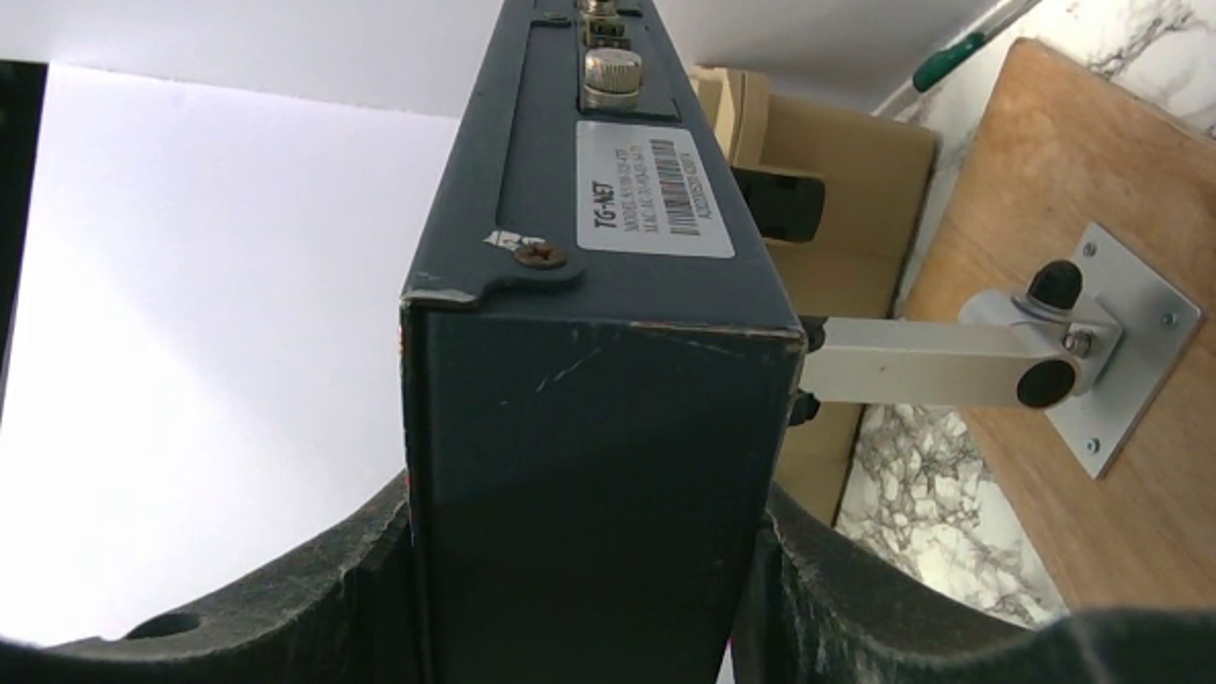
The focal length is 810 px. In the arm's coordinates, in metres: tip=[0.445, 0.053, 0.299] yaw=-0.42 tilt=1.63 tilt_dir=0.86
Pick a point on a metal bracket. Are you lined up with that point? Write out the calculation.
Metal bracket: at (1159, 318)
Where the gripper would land if it went straight down: right of the image
Gap right in the image ≈ -0.038 m
Gap up in the image ≈ 0.211 m
Image right, in the arm's axes = (cos(yaw), sin(yaw)) = (cos(-0.42), sin(-0.42)) = (0.913, -0.408)
Image up, in the arm's axes = (-sin(yaw), cos(yaw)) = (0.408, 0.913)
Move = gap right × image right + gap up × image up = -0.038 × (0.913, -0.408) + 0.211 × (0.408, 0.913) = (0.051, 0.208) m
Goal = tip + move = (0.445, 0.053) + (0.051, 0.208) = (0.496, 0.261) m
Length of the move = √(0.051² + 0.208²) = 0.214 m
Lined up (within 0.02 m)? 0.214 ≥ 0.02, so no
